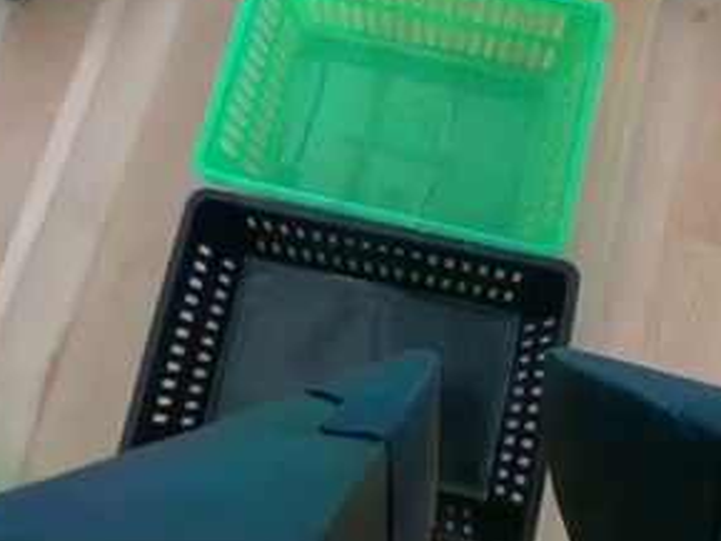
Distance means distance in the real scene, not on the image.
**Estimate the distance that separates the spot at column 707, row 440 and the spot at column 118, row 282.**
40.4 cm.

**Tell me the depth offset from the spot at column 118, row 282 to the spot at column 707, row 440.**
-37.4 cm.

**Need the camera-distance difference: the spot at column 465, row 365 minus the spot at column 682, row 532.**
31.6 cm.

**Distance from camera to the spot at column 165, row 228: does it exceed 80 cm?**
No.

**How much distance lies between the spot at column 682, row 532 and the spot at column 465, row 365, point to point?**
31.8 cm.

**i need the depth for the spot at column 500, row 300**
37.2 cm.

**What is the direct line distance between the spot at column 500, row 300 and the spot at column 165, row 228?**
18.7 cm.

